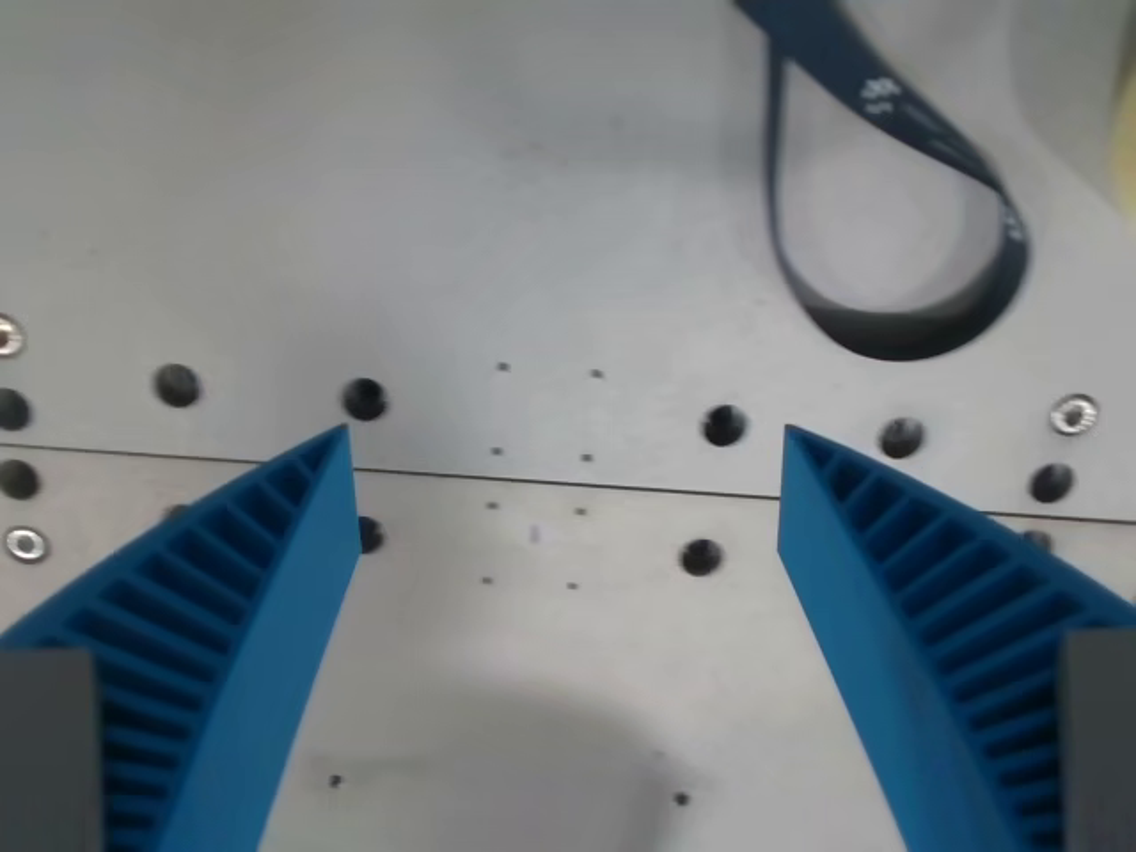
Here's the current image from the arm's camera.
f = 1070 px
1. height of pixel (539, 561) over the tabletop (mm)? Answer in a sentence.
Its height is 0 millimetres.
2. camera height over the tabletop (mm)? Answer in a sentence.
It's 383 millimetres up.
